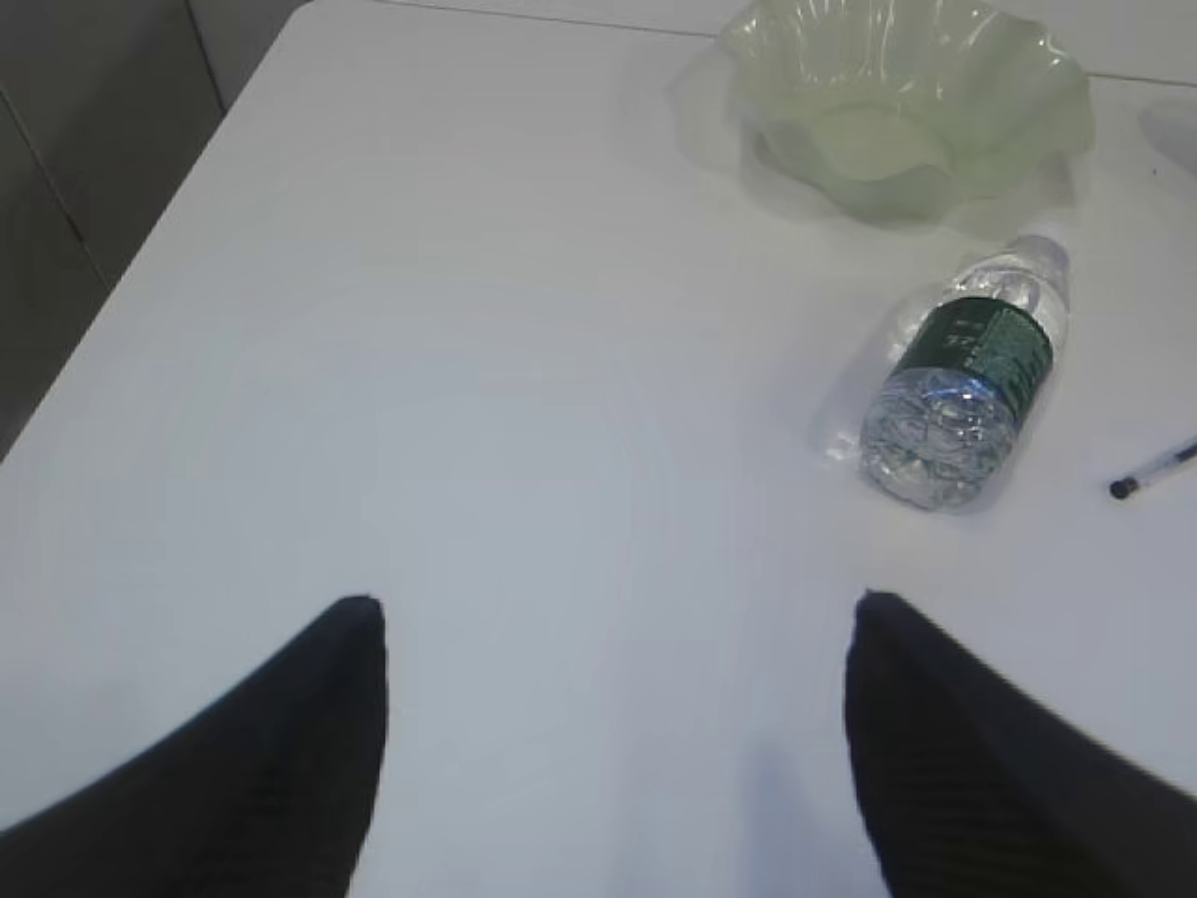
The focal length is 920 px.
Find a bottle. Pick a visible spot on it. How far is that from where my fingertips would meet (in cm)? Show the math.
Where the fingertips would meet: at (616, 661), depth ≈ 12.0 cm
Bottle: at (945, 420), depth ≈ 37.3 cm
Ahead = object depth - fingertip depth = 37.3 - 12.0 = 25.3 cm
Right of the fingertips ≈ 13.7 cm
Down from the fingertips ≈ -3.1 cm
Straight-line distance = √(ahead² + right² + down²) = √(25.3² + 13.7² + (-3.1)²) = 28.9 cm
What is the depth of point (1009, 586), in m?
0.39
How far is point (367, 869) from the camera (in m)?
0.31
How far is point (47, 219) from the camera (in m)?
1.03
